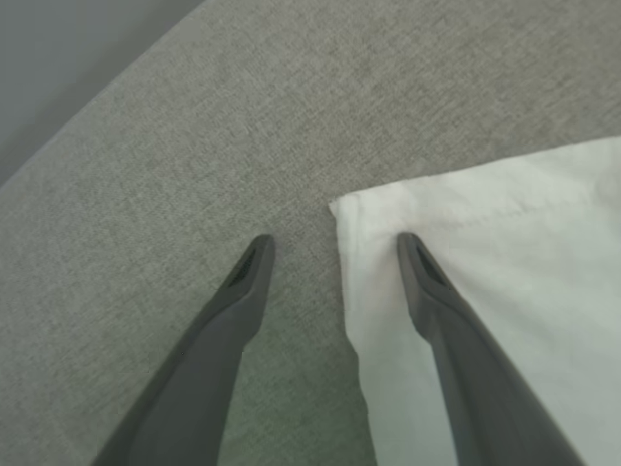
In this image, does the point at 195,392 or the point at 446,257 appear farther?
the point at 446,257

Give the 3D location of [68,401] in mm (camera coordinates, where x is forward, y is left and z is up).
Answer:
(102, 77, -54)

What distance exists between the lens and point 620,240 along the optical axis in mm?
78

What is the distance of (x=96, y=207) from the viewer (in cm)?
10.6

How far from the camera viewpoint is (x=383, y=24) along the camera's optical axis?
0.093m

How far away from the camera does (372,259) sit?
0.091 m

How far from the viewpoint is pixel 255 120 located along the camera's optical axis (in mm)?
98

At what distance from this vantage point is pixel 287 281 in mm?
92

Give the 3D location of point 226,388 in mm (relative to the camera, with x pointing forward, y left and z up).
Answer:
(74, 19, -36)

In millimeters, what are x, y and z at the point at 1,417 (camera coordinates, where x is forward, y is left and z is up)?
(106, 105, -63)

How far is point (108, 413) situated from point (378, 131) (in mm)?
119

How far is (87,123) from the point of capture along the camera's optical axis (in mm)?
112

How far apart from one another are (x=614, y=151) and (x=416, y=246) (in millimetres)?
59

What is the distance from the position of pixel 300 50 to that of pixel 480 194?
2.75 inches

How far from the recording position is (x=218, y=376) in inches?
2.80

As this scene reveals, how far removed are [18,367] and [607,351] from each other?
17.8cm

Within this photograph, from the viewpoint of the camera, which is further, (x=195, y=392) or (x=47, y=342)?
(x=47, y=342)

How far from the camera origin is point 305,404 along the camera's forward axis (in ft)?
0.294

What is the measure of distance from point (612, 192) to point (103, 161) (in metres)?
0.154

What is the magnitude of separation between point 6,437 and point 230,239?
104 mm

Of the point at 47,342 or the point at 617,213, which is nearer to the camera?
the point at 617,213
